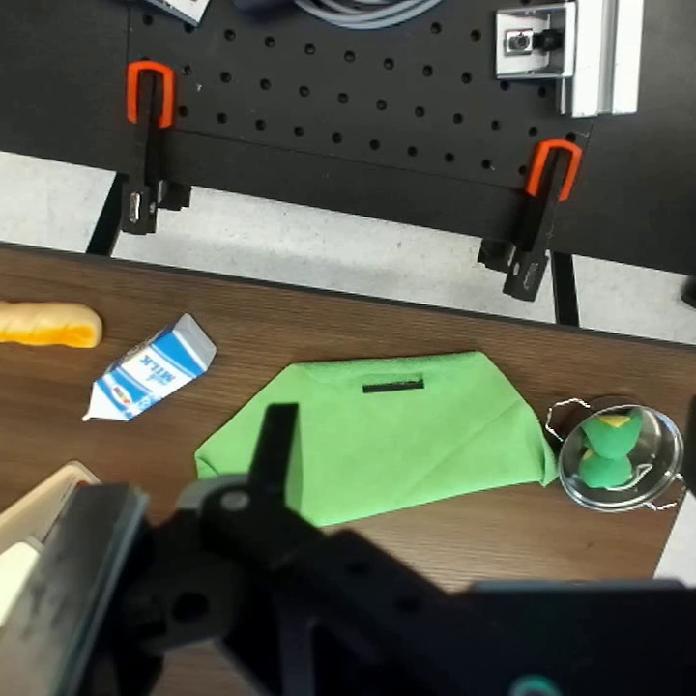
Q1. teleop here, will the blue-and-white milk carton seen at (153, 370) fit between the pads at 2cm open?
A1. no

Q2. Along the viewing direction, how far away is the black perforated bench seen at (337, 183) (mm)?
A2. 497mm

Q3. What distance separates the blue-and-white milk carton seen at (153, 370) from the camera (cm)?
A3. 52.2cm

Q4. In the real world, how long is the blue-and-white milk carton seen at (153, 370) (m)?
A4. 0.115m

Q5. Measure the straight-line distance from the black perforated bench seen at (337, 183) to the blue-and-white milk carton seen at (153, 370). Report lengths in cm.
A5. 19.2cm

